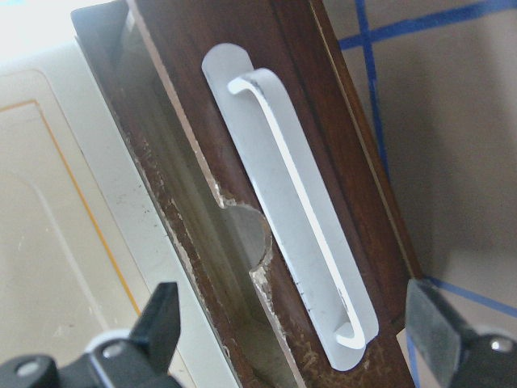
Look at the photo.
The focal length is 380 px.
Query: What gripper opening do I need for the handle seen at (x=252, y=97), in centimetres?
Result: 3.5
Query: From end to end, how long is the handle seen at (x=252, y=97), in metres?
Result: 0.195
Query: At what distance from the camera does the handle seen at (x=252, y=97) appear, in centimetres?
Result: 19.9
